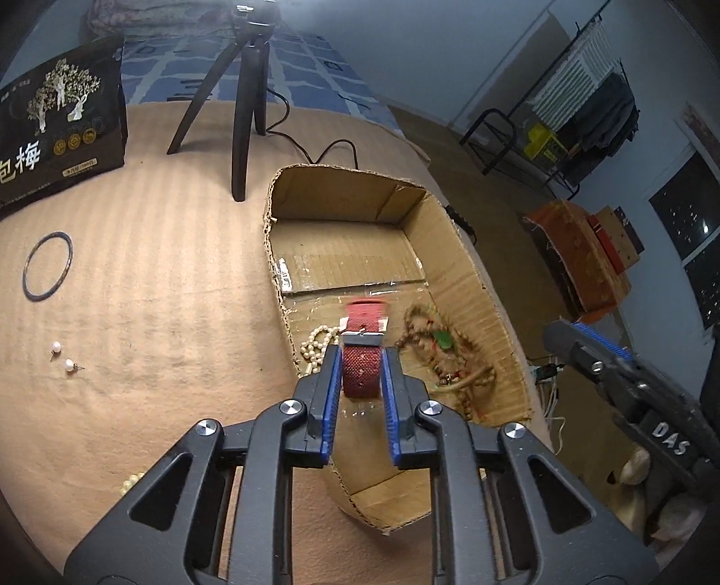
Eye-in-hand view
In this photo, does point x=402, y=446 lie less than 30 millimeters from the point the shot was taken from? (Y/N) N
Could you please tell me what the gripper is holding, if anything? A red strap with a buckle.
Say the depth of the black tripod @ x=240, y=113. Estimated at 201 millimeters.
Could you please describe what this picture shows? A gripper works above an open cardboard box with beaded jewellery in it, on a brown surface in a room with a bed, a tripod and a clothes rack.
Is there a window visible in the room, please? Yes, there is a dark window on the right side.
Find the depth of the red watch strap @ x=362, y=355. Estimated at 123 millimeters.
